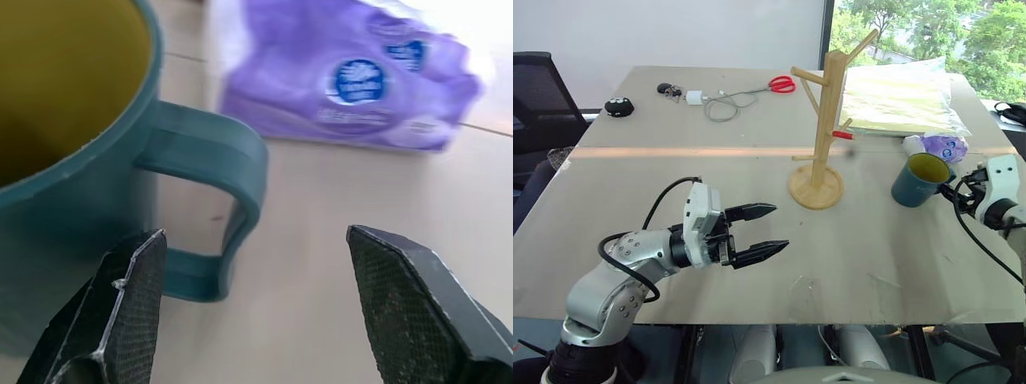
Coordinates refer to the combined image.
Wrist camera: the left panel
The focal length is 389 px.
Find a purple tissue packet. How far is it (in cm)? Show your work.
Pixel: (350, 72)
Opposite edges: (321, 140), (364, 3)
Size in the image = √((364 − 321)² + (140 − 3)²) = 144 px
True size ≈ 6.2 cm
Depth = focal length × true size / size in the image = 389 × 6.2 / 144 = 16.7 cm
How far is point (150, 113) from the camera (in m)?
0.079
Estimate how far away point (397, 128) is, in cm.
18.6
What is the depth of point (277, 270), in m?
0.138
